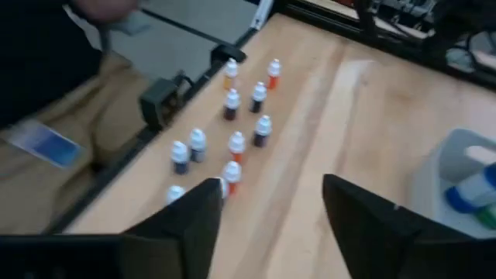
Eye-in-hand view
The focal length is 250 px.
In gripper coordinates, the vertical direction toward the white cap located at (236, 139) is down.
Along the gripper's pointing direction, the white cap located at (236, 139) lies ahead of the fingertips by 17 centimeters.
